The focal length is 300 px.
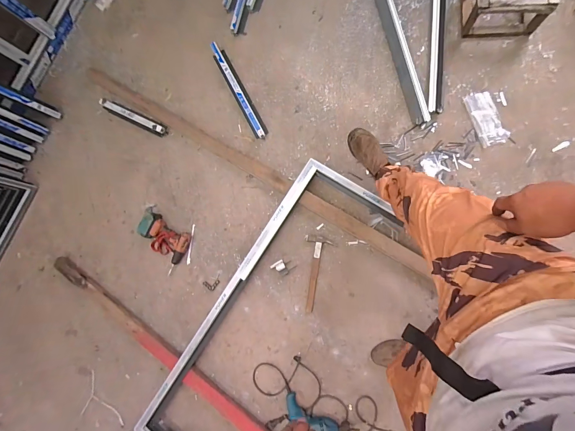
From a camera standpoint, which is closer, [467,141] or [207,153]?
[467,141]

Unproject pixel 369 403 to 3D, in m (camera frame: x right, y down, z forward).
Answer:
(0.327, 0.752, 1.192)

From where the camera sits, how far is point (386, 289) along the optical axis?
1226mm

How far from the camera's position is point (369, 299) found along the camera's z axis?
1238 mm

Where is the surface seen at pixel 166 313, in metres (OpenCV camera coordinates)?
(-0.592, 0.478, 1.453)

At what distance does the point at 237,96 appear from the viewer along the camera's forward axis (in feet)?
4.347

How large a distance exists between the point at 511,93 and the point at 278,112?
0.935m

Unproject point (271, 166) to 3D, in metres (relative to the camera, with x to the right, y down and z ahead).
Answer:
(-0.072, -0.219, 1.325)

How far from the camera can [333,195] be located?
1276 millimetres

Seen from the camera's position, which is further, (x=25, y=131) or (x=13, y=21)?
(x=25, y=131)

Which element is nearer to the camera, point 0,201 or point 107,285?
point 107,285

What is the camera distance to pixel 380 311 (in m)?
1.228

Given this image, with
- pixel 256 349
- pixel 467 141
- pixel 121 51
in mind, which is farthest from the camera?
pixel 121 51

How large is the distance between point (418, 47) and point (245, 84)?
0.754 metres

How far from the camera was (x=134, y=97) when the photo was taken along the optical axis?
1.461 metres

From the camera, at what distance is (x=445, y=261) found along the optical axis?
0.566 meters

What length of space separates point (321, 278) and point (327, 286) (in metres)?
0.044

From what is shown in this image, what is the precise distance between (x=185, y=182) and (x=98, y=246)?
25.30 inches

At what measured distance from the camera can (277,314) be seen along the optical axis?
4.269 feet

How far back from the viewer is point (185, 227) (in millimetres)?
1437

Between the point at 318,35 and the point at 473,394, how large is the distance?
1.426 meters

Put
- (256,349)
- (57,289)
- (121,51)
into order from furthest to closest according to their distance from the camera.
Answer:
(57,289), (121,51), (256,349)

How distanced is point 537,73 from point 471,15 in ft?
1.123
